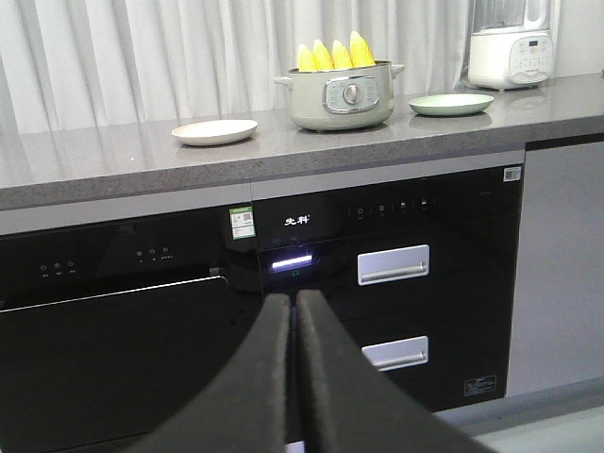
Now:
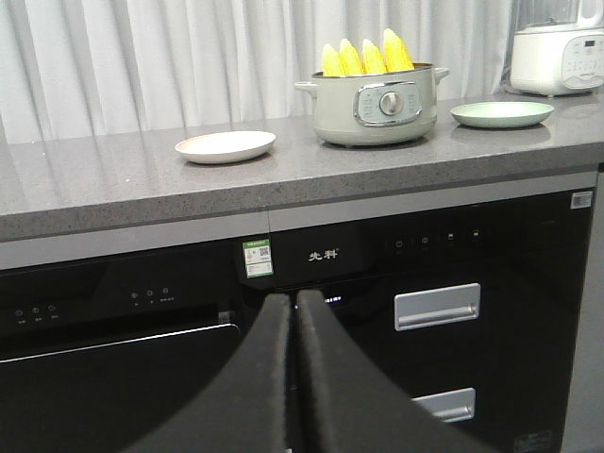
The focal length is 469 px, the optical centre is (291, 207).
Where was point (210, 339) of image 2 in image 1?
[204, 289]
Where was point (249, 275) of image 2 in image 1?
[235, 236]
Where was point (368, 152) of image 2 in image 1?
[335, 135]
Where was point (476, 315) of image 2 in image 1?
[426, 272]
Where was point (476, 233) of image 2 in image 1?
[424, 202]
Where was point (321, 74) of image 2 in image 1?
[297, 70]
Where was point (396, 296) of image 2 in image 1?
[359, 256]
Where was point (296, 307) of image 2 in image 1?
on the gripper
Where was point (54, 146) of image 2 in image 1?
[60, 135]
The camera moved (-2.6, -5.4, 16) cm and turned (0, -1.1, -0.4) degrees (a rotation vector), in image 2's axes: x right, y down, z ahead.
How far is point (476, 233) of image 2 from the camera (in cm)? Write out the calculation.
In image 1: (424, 202)
Lens distortion: small
Corrected for the turn = (424, 202) rotated by (0, 1.1, 0.4) degrees = (434, 203)
Parallax in x = 434 - 476 = -42 px
Pixels from centre = 434 - 291 = 143 px
Depth = (focal length * move right - pixels from centre * move ahead) / parallax = (469 * (-2.6) - 143 * 16) / (-42) = (-1219.4 - 2288) / (-42) = -3507.4 / (-42) = 83.5 cm
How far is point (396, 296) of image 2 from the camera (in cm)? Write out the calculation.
In image 1: (359, 256)
Lens distortion: small
Corrected for the turn = (359, 256) rotated by (0, 1.1, 0.4) degrees = (368, 257)
Parallax in y = 257 - 296 = -39 px
Pixels from centre = 257 - 207 = 50 px
Depth = (focal length * move down - pixels from centre * move ahead) / parallax = (469 * (-5.4) - 50 * 16) / (-39) = (-2532.6 - 800) / (-39) = -3332.6 / (-39) = 85.5 cm
